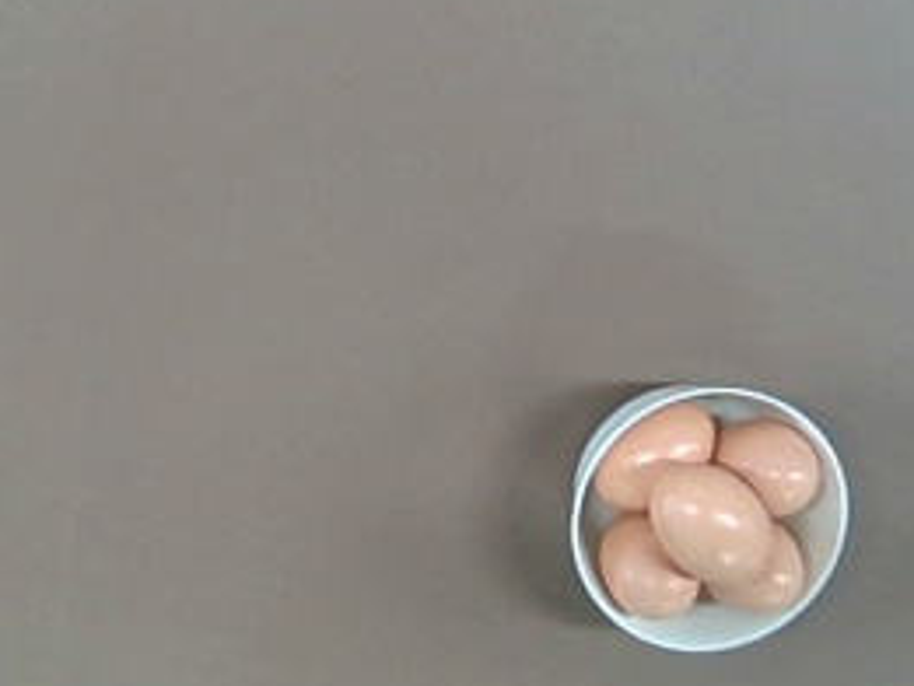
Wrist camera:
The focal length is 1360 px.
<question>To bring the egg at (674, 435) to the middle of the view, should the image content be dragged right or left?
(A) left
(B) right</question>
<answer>A</answer>
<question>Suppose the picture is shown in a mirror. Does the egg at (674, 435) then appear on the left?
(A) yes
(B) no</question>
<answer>A</answer>
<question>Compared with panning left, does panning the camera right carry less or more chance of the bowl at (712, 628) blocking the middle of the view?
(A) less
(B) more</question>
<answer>B</answer>
